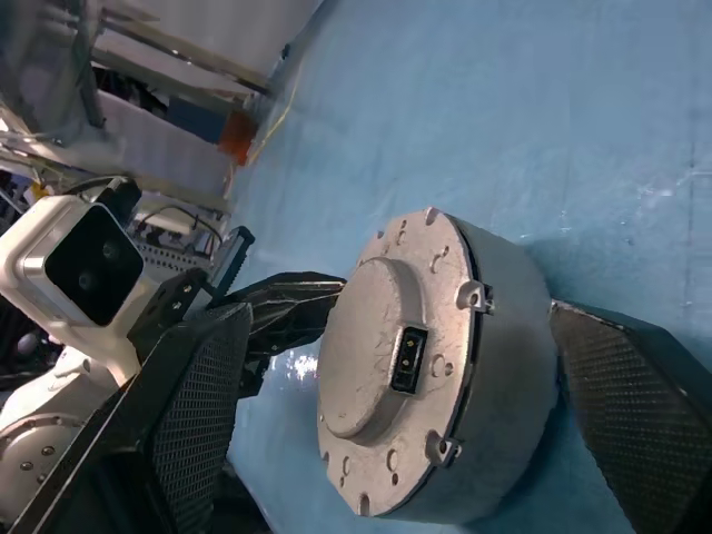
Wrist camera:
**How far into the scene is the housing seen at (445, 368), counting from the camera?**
approximately 4.4 in

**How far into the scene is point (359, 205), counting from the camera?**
approximately 13.1 in

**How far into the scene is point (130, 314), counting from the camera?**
approximately 8.1 in

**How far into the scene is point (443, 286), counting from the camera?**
approximately 4.9 in

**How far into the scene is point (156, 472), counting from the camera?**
approximately 2.4 in

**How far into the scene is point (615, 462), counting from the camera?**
approximately 3.0 in

